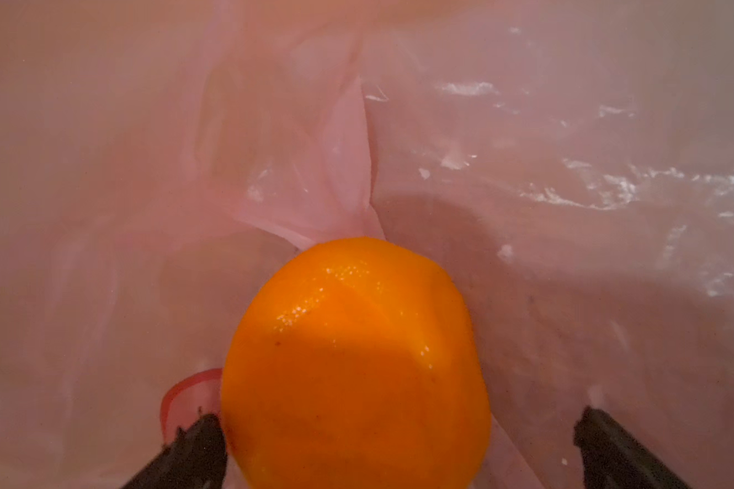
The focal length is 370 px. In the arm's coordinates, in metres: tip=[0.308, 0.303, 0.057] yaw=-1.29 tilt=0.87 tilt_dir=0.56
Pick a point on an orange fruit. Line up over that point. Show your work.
Orange fruit: pixel (322, 460)
Going straight down, the gripper lands at: (399, 430)
Error right in the image: about -0.014 m
Error up in the image: about -0.005 m
Image right, in the arm's axes = (cos(yaw), sin(yaw)) = (cos(-1.29), sin(-1.29)) = (0.277, -0.961)
Image up, in the arm's axes = (-sin(yaw), cos(yaw)) = (0.961, 0.277)
Move = error right * image right + error up * image up = -0.014 * (0.277, -0.961) + (-0.005) * (0.961, 0.277) = (-0.009, 0.012) m
Target = tip + move = (0.308, 0.303) + (-0.009, 0.012) = (0.299, 0.315) m
Distance to move = sqrt((-0.009)^2 + 0.012^2) = 0.015 m
Lined up before moving (within 0.02 m)? 0.015 < 0.02, so yes
